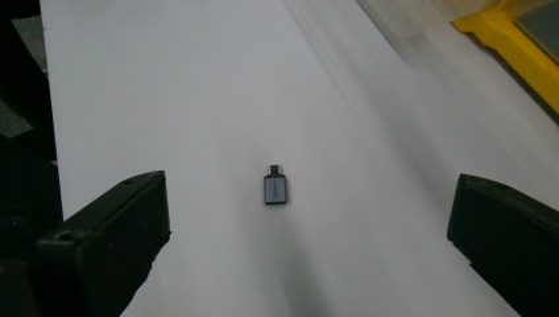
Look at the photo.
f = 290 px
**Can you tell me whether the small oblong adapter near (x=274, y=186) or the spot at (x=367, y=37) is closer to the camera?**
the small oblong adapter near (x=274, y=186)

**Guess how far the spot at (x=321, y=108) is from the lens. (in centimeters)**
22 centimeters

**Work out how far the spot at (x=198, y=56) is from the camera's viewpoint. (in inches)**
10 inches

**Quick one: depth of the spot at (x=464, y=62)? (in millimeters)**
233 millimeters

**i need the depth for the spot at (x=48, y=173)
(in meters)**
0.23 meters

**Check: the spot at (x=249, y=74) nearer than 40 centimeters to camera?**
yep

